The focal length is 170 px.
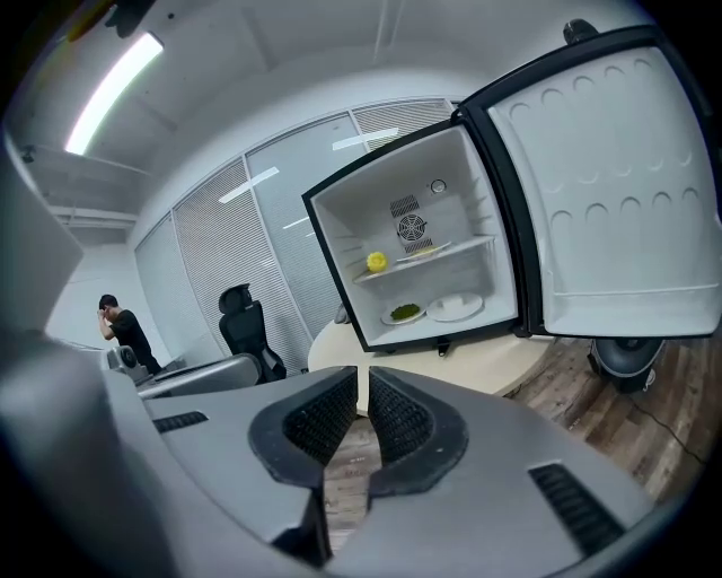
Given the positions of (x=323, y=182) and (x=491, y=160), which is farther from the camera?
(x=323, y=182)

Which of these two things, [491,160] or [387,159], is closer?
[491,160]

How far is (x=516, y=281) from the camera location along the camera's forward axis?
27.1 cm

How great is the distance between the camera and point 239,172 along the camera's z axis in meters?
1.257

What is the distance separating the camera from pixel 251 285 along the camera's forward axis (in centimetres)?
141.9

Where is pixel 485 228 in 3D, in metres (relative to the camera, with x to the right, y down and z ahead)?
(0.284, -0.130, 0.332)

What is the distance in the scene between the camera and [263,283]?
1.418m

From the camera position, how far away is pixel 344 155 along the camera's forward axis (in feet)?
4.208

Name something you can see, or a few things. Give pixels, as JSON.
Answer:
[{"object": "person", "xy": [122, 327]}]

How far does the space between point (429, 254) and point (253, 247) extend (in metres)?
1.537

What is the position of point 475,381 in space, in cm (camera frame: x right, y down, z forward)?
(20.9, 17.7, 25.6)

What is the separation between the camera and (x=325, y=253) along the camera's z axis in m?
0.415

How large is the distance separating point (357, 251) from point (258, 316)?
1079 millimetres

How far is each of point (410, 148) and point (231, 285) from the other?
5.888 feet

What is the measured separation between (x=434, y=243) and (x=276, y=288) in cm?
136.2

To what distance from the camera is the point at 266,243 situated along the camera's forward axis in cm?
136.1

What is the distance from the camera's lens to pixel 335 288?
4.718ft

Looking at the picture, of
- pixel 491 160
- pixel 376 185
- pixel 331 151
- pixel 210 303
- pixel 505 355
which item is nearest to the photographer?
pixel 491 160
